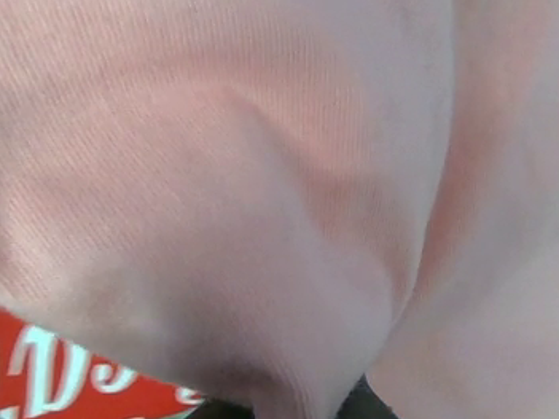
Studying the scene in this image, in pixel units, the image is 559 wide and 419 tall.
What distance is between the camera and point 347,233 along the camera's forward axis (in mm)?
120

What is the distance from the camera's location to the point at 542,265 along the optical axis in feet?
0.672

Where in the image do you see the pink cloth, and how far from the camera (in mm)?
(309, 125), 117 mm

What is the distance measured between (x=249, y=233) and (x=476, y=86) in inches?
4.24

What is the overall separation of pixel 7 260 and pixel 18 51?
1.28 inches

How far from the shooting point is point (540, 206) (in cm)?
19.6

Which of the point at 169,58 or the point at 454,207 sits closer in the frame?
the point at 169,58

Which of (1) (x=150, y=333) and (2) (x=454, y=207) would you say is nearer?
(1) (x=150, y=333)

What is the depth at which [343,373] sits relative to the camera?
10.5 cm

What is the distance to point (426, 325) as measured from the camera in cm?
19.7

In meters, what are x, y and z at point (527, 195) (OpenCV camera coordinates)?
(0.079, -0.005, 0.193)

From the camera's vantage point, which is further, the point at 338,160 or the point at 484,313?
the point at 484,313

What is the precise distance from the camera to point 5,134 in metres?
0.102

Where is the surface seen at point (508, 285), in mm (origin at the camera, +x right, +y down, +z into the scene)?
(77, 26, 203)

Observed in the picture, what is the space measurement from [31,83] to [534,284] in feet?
0.554

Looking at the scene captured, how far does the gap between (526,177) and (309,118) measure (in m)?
0.104

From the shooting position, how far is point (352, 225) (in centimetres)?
12.0

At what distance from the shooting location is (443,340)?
20.2 cm
